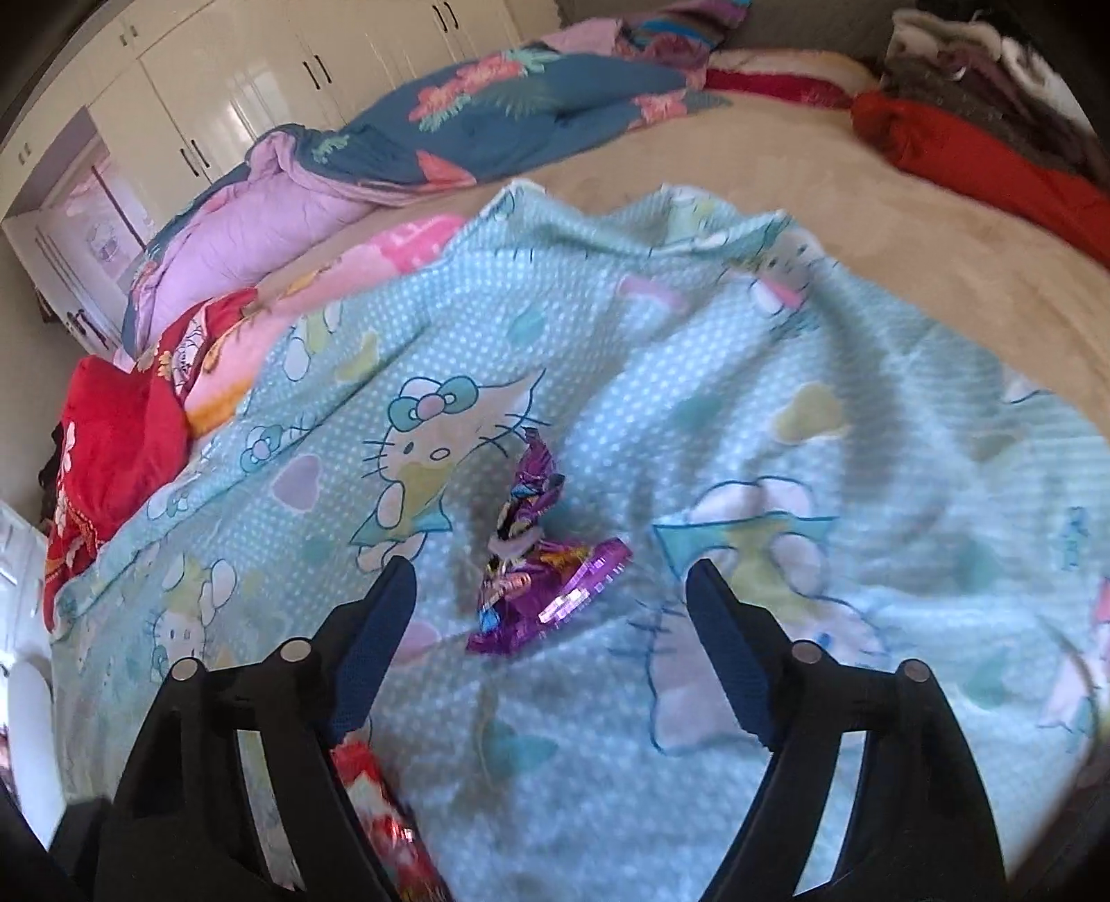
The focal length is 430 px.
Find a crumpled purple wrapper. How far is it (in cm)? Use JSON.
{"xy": [534, 576], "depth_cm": 14.2}
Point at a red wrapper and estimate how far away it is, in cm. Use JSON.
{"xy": [374, 784], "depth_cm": 12.0}
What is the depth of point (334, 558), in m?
0.195
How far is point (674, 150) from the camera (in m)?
0.445
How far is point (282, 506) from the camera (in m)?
0.219
